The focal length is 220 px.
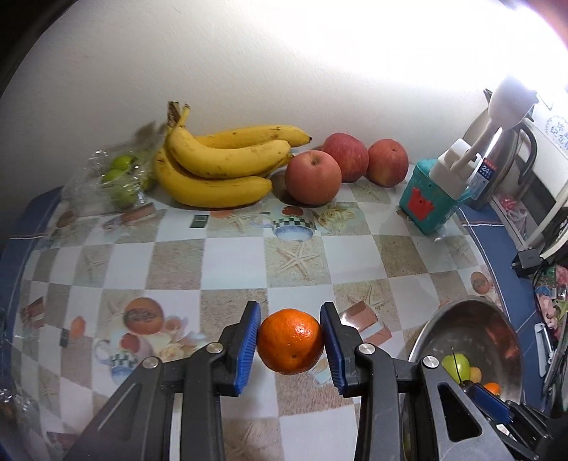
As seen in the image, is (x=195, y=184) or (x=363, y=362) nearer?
(x=363, y=362)

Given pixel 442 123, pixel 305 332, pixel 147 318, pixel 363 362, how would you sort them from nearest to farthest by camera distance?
1. pixel 363 362
2. pixel 305 332
3. pixel 147 318
4. pixel 442 123

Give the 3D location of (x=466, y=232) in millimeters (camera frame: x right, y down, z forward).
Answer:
(320, -30, 293)

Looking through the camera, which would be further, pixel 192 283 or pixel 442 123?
pixel 442 123

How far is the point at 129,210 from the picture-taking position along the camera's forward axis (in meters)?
0.26

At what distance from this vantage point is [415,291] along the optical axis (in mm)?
220

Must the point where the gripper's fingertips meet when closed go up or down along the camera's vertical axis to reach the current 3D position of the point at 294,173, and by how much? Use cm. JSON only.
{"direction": "up", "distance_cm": 12.7}

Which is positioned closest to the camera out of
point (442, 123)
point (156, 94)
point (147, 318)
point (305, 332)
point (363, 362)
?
point (363, 362)

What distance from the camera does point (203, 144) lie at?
25.1 centimetres

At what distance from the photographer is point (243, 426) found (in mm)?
137

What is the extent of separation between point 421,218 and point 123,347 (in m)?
0.40

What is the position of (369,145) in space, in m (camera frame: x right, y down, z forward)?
(0.156, -0.197, 0.360)

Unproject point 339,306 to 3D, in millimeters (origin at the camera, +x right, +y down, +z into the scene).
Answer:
(51, 57, 207)

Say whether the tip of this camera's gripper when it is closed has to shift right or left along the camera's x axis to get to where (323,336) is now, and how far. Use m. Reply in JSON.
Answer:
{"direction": "right", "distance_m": 0.019}

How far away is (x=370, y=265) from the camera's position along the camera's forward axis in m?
0.24

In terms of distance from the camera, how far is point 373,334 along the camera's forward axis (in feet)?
0.63

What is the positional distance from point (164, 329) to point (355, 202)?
288mm

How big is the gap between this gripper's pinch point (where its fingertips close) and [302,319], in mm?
23

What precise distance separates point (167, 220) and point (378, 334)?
28.2cm

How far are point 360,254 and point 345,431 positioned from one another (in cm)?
19.1

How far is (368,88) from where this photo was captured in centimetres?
27.9

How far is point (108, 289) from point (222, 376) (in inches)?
8.67

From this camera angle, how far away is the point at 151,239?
0.759ft

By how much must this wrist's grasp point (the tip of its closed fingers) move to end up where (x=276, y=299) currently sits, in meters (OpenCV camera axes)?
(-0.011, 0.013, 0.077)

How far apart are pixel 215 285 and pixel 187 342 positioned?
2.53 inches

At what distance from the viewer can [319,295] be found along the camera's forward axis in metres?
0.21
